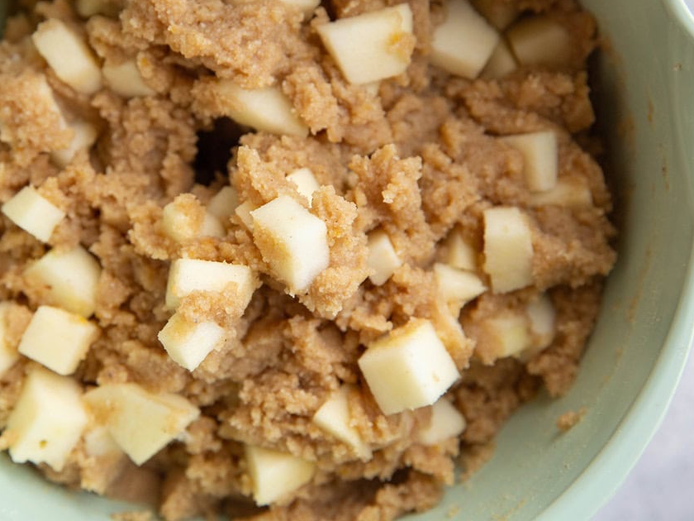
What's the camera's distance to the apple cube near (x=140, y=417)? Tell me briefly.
It's 286mm away.
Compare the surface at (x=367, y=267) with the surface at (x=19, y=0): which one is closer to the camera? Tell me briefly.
the surface at (x=367, y=267)
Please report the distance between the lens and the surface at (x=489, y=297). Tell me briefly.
It's 289mm away.
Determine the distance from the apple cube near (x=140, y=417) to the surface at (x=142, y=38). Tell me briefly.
Around 79mm, point to point.
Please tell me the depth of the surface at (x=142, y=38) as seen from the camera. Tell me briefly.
284mm from the camera.
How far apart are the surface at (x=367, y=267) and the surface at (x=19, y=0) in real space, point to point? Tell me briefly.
Looks like 106mm.
